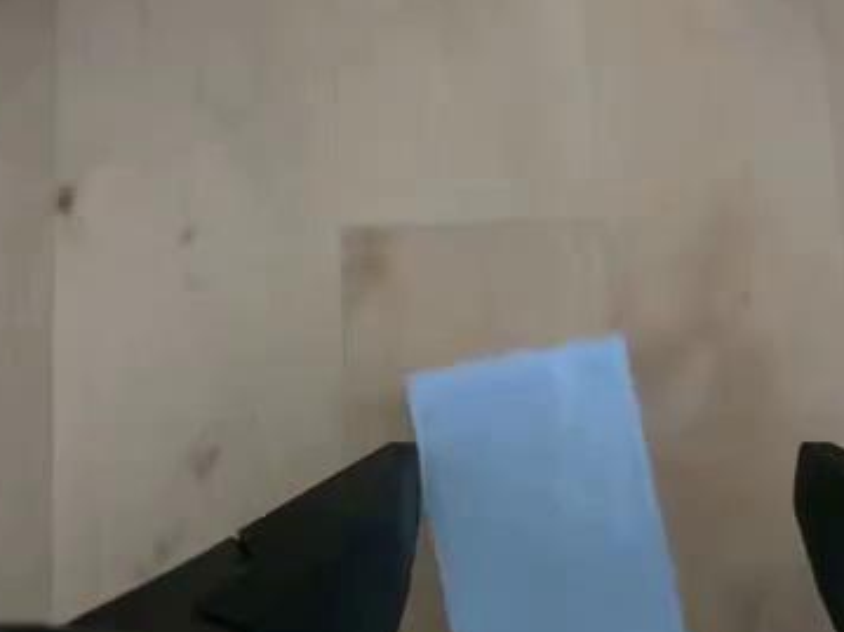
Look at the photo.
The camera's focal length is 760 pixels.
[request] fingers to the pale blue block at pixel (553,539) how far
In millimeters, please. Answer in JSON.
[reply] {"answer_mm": 13}
